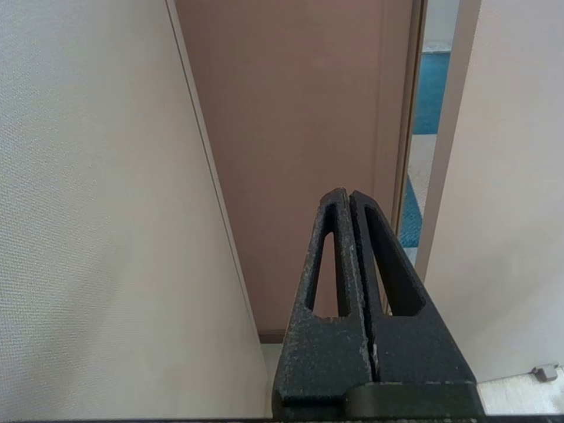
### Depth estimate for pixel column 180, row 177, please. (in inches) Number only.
19.0

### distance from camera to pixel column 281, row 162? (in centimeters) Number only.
73.2

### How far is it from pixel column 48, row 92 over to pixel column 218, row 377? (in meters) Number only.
0.447

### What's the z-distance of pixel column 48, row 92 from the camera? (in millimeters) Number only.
266

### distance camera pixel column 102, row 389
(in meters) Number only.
0.298

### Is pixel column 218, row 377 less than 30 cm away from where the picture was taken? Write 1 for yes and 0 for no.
0

